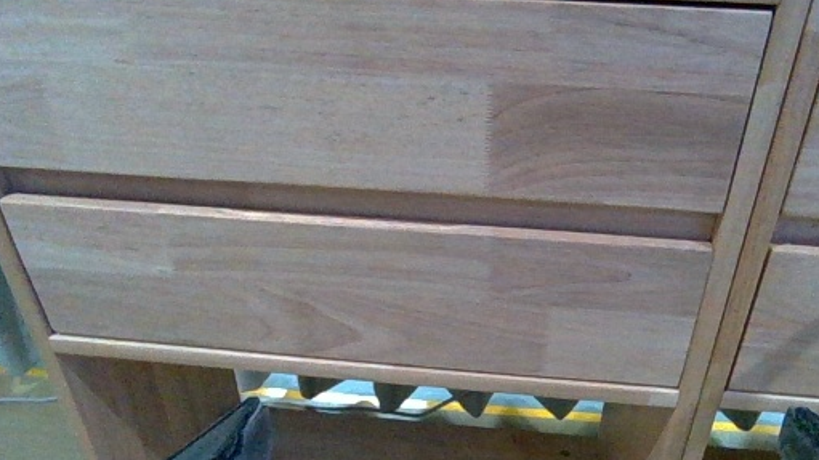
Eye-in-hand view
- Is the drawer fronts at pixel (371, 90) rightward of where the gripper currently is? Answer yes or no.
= No
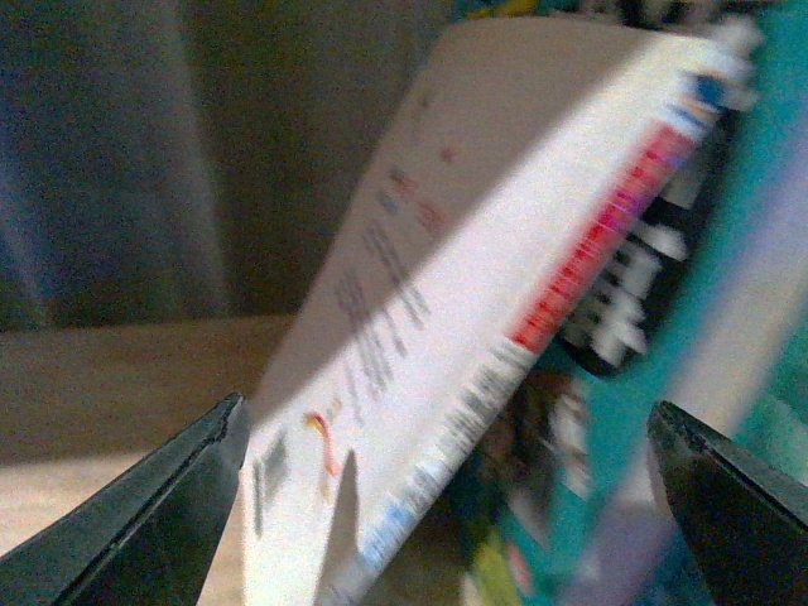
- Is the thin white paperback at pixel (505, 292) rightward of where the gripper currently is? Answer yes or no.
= Yes
